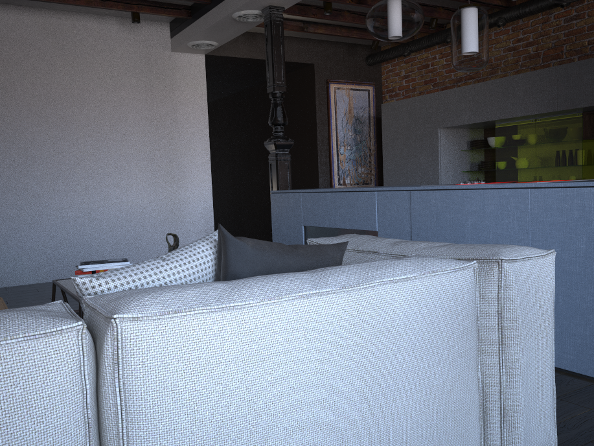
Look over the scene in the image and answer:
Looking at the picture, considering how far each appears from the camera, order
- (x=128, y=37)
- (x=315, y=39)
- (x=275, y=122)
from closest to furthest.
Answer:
(x=275, y=122)
(x=128, y=37)
(x=315, y=39)

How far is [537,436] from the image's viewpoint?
1716 mm

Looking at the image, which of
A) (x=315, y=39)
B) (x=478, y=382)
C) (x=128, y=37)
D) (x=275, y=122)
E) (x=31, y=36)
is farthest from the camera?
(x=315, y=39)

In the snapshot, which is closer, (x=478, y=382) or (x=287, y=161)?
(x=478, y=382)

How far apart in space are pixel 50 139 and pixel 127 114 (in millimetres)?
841

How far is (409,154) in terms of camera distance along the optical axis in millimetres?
6618

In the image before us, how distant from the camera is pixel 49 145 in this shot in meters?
5.81

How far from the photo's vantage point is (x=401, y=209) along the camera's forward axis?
3.39 metres

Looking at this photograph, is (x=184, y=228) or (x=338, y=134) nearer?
(x=184, y=228)

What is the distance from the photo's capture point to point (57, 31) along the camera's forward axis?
5823mm

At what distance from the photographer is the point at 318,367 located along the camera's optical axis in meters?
1.29

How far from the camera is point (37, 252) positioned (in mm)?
5788

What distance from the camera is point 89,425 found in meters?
1.07

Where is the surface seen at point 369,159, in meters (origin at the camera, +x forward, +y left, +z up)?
(7.88, -0.99, 0.86)

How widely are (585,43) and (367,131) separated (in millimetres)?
2989

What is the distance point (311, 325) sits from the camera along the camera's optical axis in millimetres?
1305

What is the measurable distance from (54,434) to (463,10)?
2846 millimetres

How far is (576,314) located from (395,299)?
1425mm

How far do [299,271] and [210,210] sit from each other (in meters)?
5.21

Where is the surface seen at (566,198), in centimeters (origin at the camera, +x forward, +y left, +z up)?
(248, -116, 10)

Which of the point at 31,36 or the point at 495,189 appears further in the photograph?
the point at 31,36

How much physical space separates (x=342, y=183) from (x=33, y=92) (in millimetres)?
3835

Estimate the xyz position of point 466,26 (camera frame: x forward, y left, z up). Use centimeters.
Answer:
(305, -89, 103)
